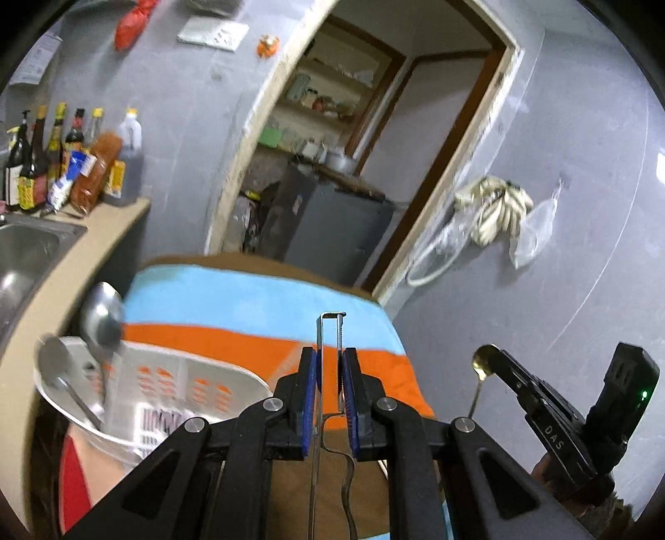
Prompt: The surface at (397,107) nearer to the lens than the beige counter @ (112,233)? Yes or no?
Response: no

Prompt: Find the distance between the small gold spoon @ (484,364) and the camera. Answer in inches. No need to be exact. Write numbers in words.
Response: eight inches

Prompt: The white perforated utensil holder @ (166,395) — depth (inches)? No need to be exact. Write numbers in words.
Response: eight inches

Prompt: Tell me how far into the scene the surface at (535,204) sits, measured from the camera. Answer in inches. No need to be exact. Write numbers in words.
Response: twenty-five inches

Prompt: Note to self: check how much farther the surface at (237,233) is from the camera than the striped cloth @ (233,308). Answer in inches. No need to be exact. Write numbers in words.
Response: forty-six inches

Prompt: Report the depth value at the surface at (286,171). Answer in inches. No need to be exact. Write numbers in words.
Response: fifty-six inches

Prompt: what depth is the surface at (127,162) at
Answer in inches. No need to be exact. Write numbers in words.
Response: sixteen inches

